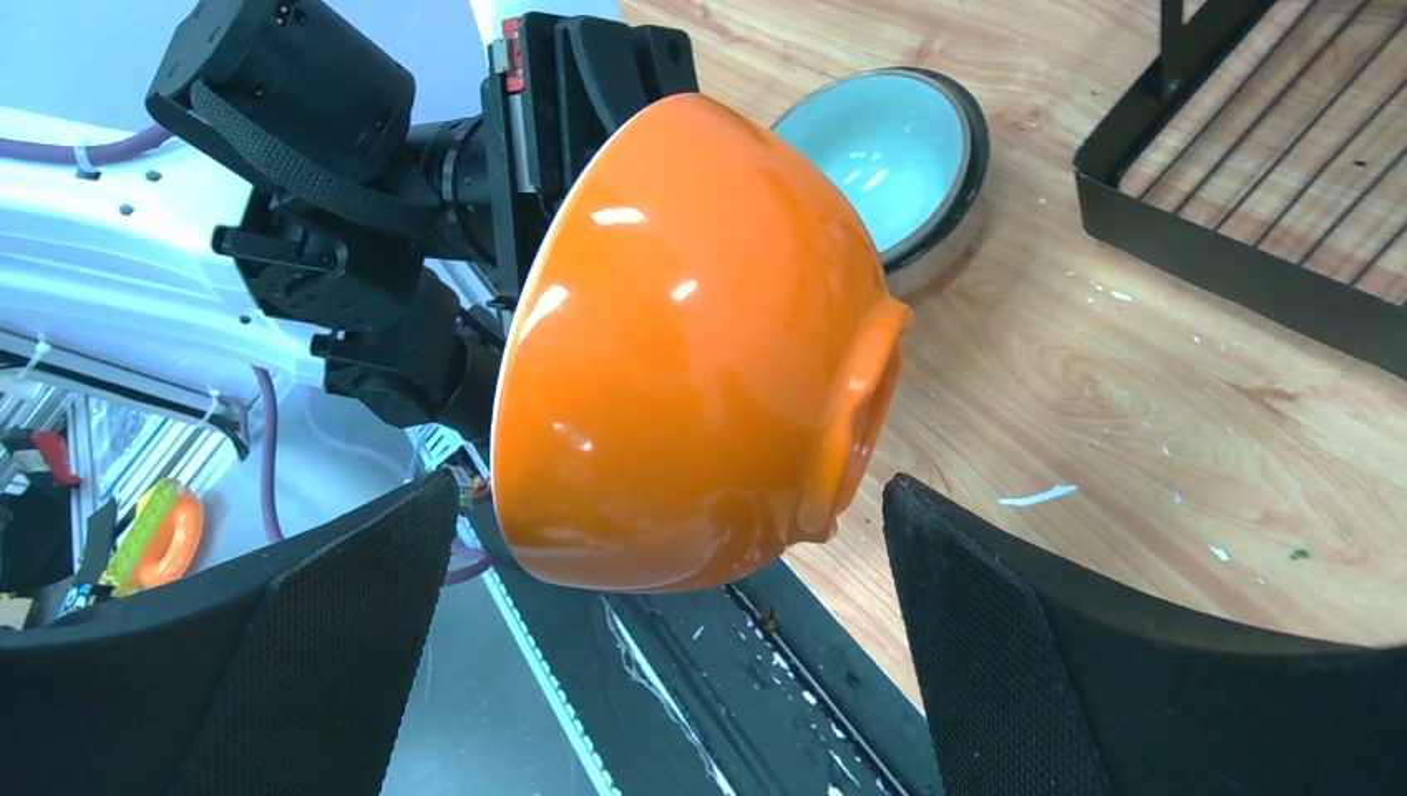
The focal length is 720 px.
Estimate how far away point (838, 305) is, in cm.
13.0
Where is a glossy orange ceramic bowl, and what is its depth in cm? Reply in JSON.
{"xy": [701, 373], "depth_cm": 11.8}
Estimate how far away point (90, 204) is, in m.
0.288
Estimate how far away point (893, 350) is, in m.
0.137
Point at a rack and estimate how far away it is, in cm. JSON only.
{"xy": [1243, 156], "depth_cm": 33.6}
